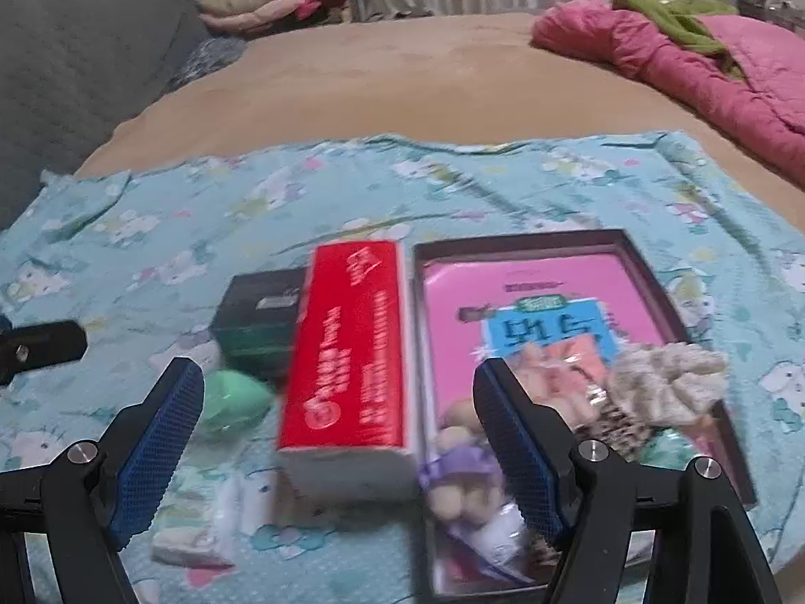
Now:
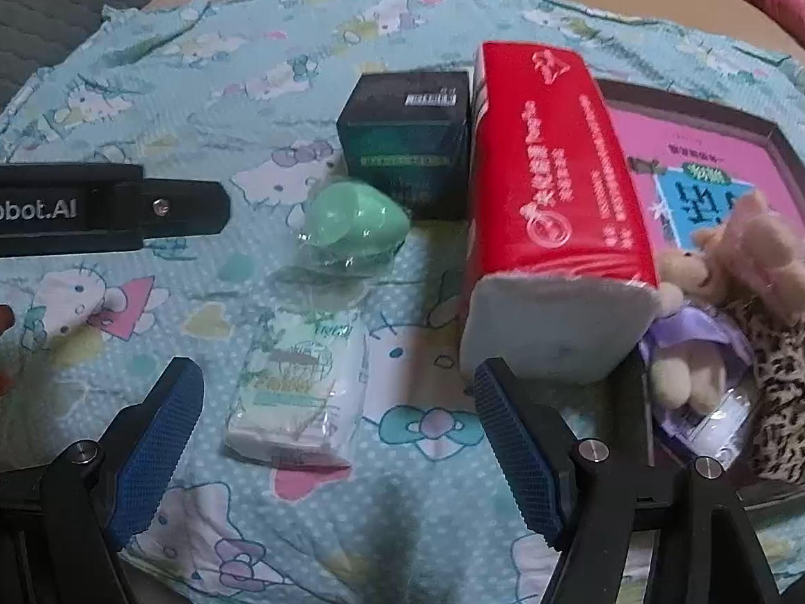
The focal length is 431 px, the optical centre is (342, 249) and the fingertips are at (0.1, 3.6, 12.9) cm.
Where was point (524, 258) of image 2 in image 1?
[304, 437]
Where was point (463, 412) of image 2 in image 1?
[308, 527]
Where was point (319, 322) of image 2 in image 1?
[207, 471]
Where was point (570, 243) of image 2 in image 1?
[336, 424]
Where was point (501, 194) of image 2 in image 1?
[298, 389]
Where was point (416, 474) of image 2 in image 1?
[277, 568]
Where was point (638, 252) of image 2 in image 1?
[389, 424]
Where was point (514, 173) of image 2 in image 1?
[308, 373]
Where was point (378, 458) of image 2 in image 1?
[251, 559]
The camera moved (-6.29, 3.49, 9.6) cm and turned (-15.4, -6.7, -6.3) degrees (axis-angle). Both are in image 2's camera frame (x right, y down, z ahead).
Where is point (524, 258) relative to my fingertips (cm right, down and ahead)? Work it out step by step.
Match in image 1: (304, 437)
Lens distortion: too large to triangulate
Depth by eye ≈ 13.4 cm
Right of the camera ≈ 6.0 cm
Down from the camera ≈ 0.3 cm
From the fingertips = (right, down, depth) − fingertips = (6.0, 0.3, 13.4) − (0.1, 3.6, 12.9) = (5.9, -3.3, 0.5) cm
Is that point where the fingertips would close? no
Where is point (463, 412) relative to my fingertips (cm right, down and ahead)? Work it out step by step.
Match in image 1: (308, 527)
Lens distortion: too large to triangulate
Depth by eye ≈ 18.4 cm
Right of the camera ≈ 5.6 cm
Down from the camera ≈ 7.5 cm
From the fingertips = (right, down, depth) − fingertips = (5.6, 7.5, 18.4) − (0.1, 3.6, 12.9) = (5.5, 3.9, 5.5) cm
Is that point where the fingertips would close? no
